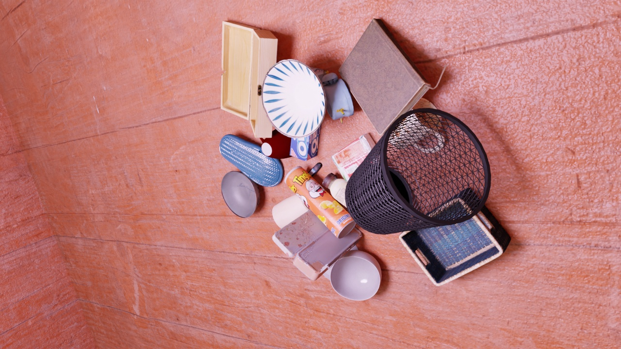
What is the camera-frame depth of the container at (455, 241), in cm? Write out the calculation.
Edge pixels: (416, 261), (498, 221)
Actual size across the view ~ 19.9 cm
Size in the image = sqrt((498 - 416)**2 + (261 - 221)**2) = 91 px
Focal length ~ 450 px
Depth = focal length * actual size / size in the image = 450 * 19.9 / 91 = 98.4 cm
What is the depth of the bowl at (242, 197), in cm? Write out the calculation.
Edge pixels: (240, 172), (240, 217)
Actual size across the view ~ 13.7 cm
Size in the image = 217 - 172 = 45 px
Depth = focal length * actual size / size in the image = 450 * 13.7 / 45 = 137.0 cm
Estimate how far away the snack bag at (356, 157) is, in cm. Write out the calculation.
Edge pixels: (337, 169), (375, 143)
Actual size across the view ~ 10.9 cm
Size in the image = sqrt((375 - 337)**2 + (169 - 143)**2) = 46 px
Depth = focal length * actual size / size in the image = 450 * 10.9 / 46 = 106.6 cm
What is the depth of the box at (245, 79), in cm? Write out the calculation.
Edge pixels: (257, 28), (255, 137)
Actual size across the view ~ 28.8 cm
Size in the image = sqrt((257 - 255)**2 + (137 - 28)**2) = 109 px
Depth = focal length * actual size / size in the image = 450 * 28.8 / 109 = 118.9 cm
